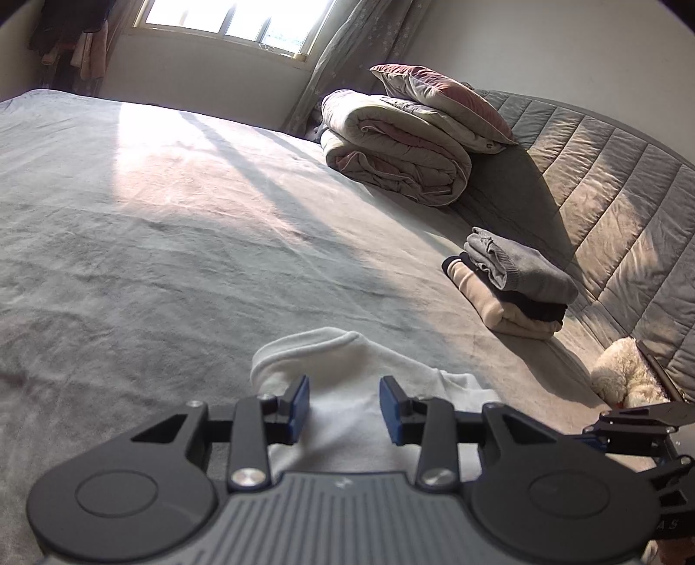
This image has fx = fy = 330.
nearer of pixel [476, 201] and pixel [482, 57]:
pixel [476, 201]
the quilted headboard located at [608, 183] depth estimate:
0.681 meters
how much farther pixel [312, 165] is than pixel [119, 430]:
0.749 meters
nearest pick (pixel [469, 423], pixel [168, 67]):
pixel [469, 423]
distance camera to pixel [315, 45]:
1.808 meters
